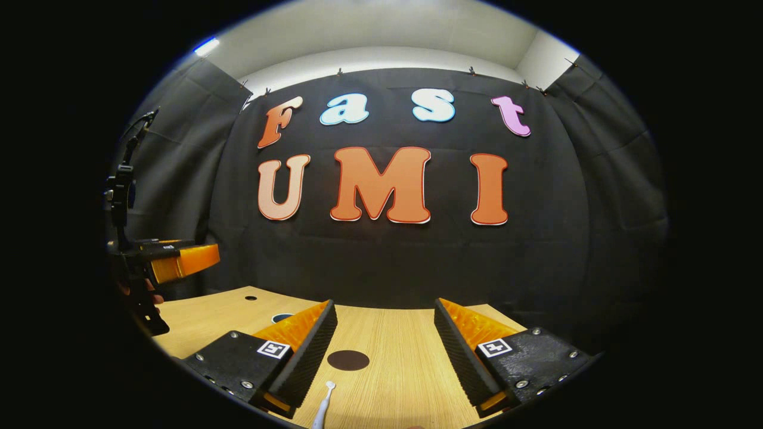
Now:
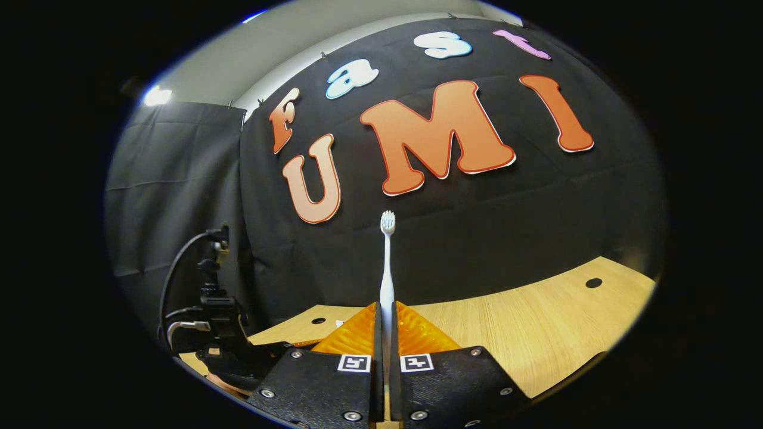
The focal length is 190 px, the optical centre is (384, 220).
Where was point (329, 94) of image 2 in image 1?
[322, 118]
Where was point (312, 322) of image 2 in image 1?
[245, 298]
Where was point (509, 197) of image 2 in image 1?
[413, 244]
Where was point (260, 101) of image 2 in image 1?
[267, 90]
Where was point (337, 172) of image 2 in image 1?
[302, 187]
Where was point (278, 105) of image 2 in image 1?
[279, 106]
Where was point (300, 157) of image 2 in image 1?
[278, 162]
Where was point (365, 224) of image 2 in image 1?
[309, 233]
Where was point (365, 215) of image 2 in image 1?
[312, 227]
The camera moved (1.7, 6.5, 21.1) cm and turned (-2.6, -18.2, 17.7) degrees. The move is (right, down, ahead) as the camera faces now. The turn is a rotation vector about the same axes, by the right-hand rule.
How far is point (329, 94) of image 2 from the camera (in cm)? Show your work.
In image 1: (322, 118)
Lens distortion: too large to triangulate
Depth ≈ 56.7 cm
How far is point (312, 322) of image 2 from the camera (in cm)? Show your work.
In image 1: (245, 298)
Lens distortion: too large to triangulate
Depth ≈ 60.4 cm
